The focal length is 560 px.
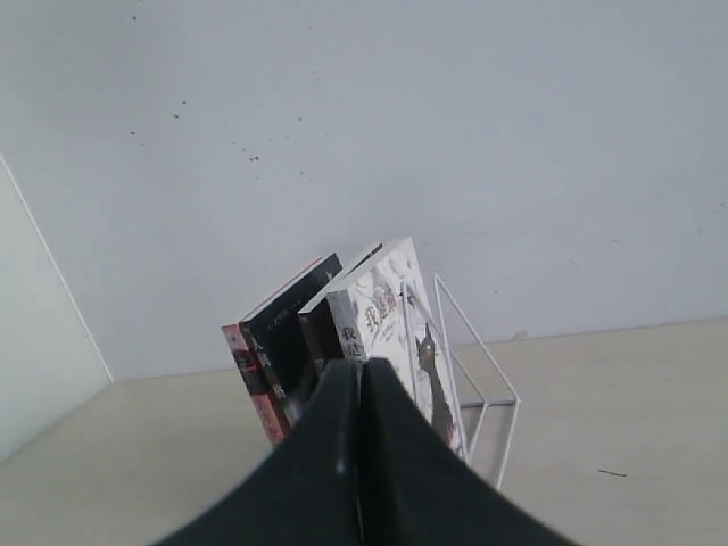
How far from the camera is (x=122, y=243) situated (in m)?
0.955

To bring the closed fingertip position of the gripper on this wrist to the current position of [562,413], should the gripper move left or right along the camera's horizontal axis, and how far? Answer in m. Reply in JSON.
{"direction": "right", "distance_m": 0.191}

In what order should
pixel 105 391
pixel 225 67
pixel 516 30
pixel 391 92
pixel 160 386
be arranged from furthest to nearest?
1. pixel 105 391
2. pixel 160 386
3. pixel 225 67
4. pixel 391 92
5. pixel 516 30

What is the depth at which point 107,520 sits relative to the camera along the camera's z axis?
64.3 centimetres

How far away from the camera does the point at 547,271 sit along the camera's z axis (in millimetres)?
655

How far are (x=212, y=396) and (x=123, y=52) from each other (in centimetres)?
52.5

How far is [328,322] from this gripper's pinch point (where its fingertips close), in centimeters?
29.8

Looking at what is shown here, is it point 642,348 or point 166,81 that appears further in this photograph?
point 166,81

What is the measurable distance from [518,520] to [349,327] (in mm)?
326

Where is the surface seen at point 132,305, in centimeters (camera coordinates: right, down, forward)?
(-40.8, 10.0, 100.3)

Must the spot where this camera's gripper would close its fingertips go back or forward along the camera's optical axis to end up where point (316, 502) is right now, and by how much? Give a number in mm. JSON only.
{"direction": "back", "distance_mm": 53}

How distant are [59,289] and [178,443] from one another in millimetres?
459

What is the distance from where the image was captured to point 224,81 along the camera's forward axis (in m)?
0.746

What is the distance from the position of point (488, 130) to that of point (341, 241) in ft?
0.826

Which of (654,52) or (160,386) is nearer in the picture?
(654,52)

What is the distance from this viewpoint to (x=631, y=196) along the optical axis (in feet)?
1.922

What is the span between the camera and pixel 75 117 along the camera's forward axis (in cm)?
89.3

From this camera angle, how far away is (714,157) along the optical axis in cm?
54.3

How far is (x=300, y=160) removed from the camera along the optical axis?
2.436ft

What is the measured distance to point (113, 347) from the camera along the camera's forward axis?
1.074 metres

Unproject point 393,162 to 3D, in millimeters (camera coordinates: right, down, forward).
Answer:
(38, -107, 687)

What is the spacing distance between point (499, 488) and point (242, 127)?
0.542 m

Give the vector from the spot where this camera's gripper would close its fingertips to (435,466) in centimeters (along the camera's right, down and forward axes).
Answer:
(1.1, -0.2, -4.3)

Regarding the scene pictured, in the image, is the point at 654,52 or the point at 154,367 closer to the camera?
the point at 654,52

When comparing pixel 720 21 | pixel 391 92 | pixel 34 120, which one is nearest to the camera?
pixel 720 21

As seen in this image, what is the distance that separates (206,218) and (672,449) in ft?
2.168

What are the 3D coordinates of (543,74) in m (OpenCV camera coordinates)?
(0.185, -0.179, 0.578)
